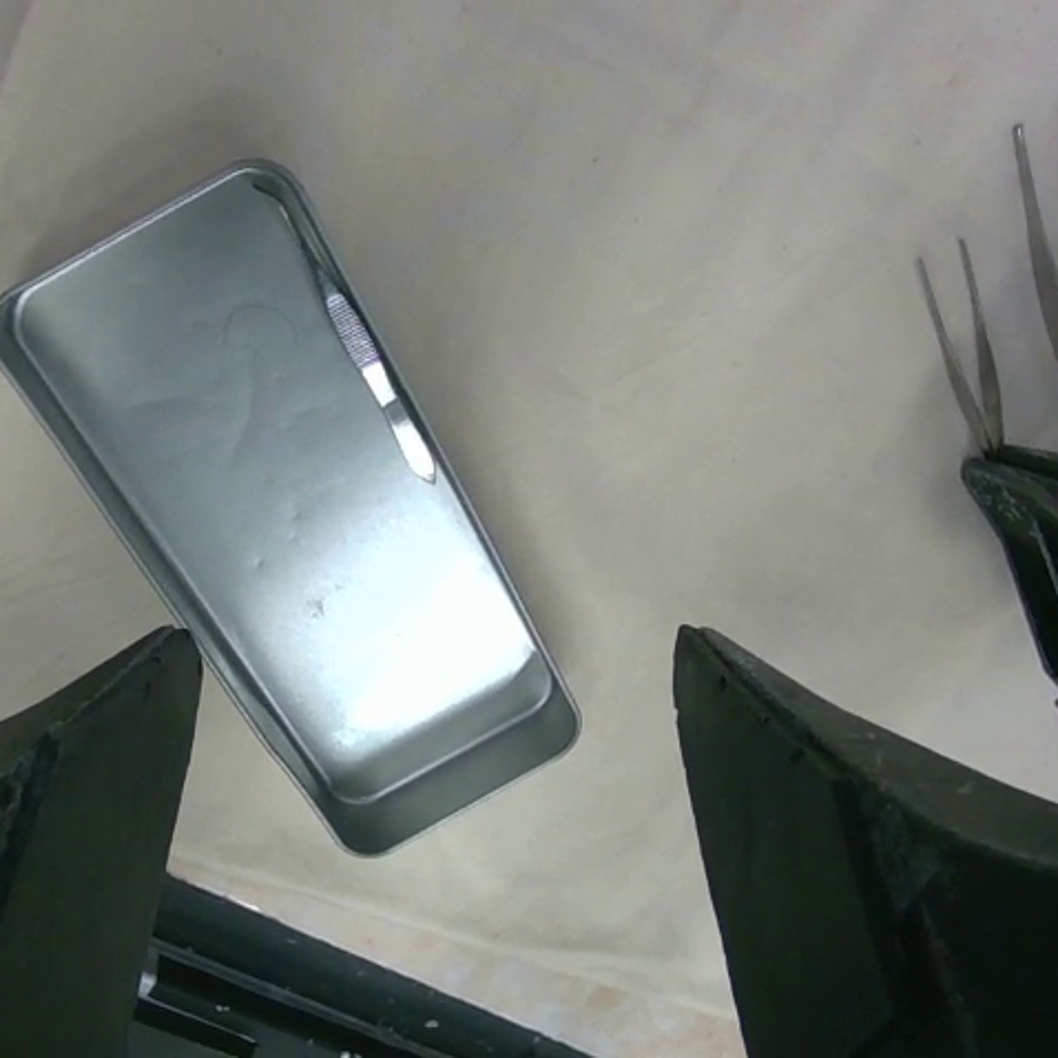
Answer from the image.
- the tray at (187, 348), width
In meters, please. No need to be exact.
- 0.09 meters
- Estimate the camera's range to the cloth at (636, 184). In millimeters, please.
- 276 millimeters
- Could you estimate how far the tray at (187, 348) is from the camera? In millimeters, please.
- 268 millimeters
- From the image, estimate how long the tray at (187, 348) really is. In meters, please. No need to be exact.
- 0.20 meters
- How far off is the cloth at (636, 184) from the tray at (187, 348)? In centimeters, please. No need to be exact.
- 14 centimeters
